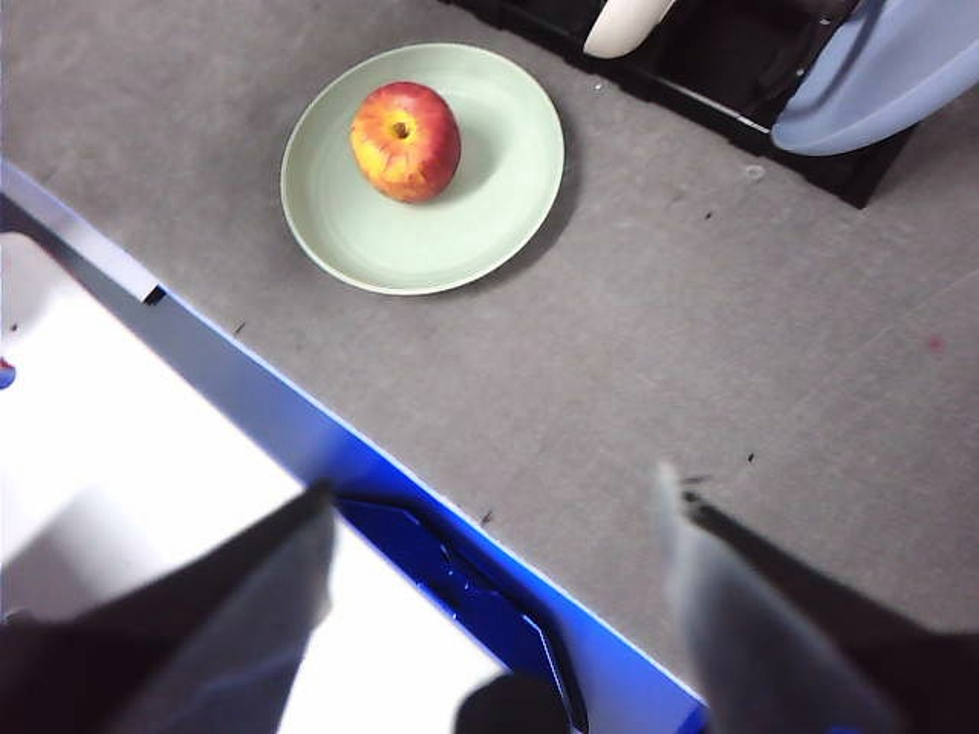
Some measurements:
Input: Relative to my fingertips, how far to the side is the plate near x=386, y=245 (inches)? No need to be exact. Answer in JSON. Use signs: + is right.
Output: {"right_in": -3}
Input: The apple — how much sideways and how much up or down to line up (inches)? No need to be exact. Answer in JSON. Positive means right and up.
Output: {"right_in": -2, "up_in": 2}
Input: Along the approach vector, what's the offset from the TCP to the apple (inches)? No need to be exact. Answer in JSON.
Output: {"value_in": 14}
